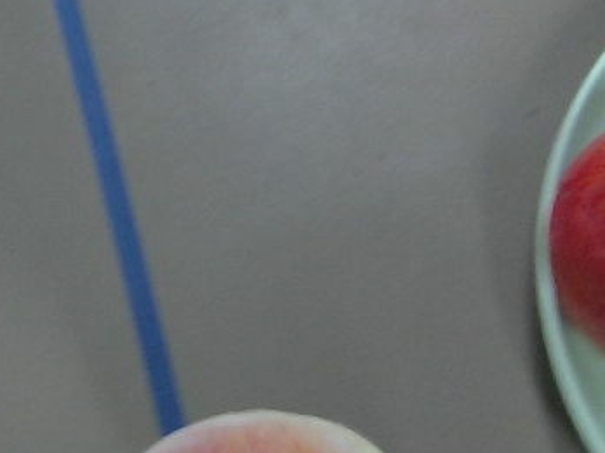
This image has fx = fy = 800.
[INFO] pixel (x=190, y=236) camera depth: 11.8 inches
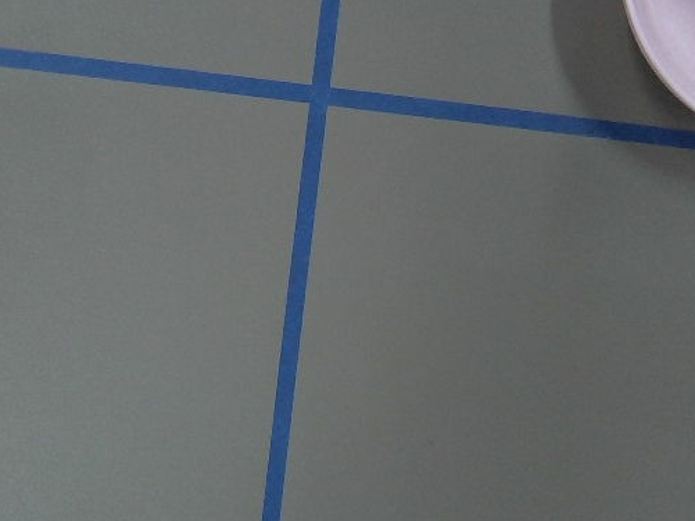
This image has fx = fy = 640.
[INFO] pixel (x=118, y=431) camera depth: 13.7 inches
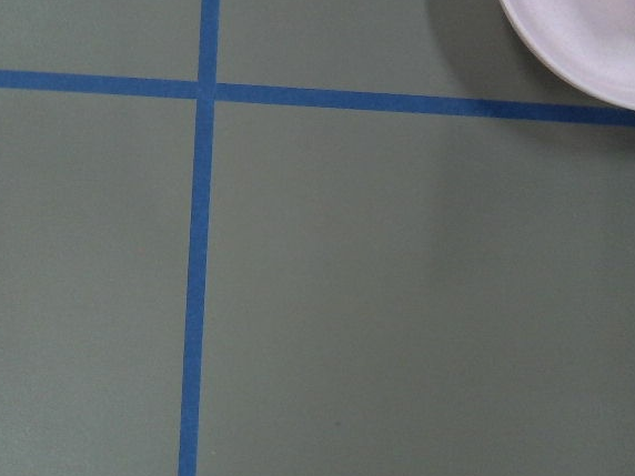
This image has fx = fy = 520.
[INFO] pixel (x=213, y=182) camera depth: 11.3 inches
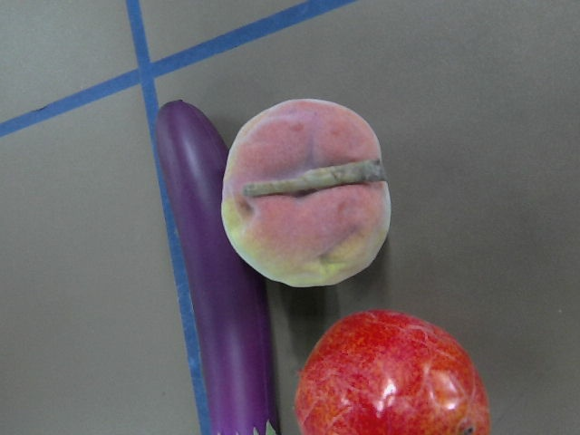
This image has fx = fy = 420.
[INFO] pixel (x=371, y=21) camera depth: 8.6 inches
